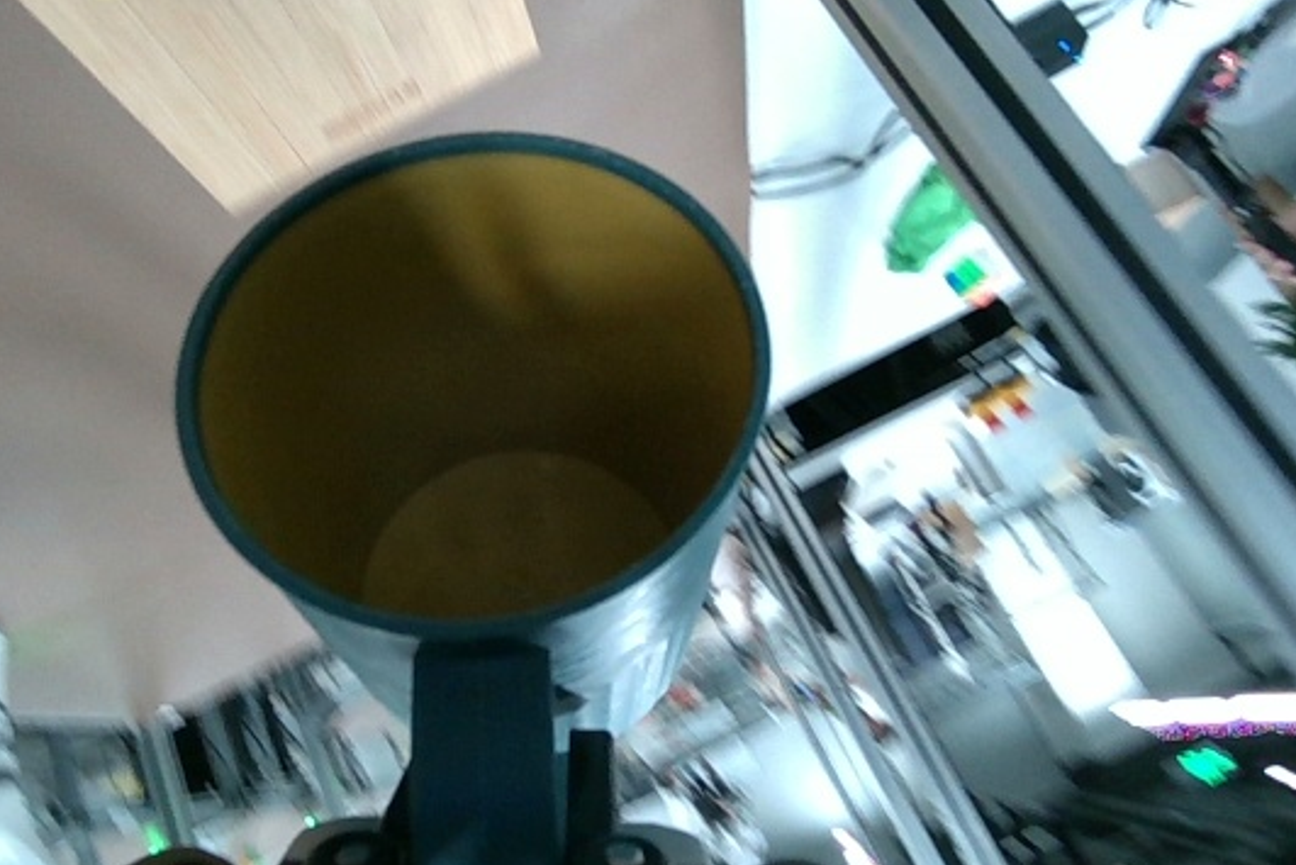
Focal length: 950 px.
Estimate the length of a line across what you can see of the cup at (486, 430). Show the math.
Actual size ≈ 8.1 cm
Edges: (189, 328), (728, 513)
Apparent size = √((728 - 189)² + (513 - 328)²) = 570 px
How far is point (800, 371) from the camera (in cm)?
154.3
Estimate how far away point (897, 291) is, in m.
1.400
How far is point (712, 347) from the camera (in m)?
0.153
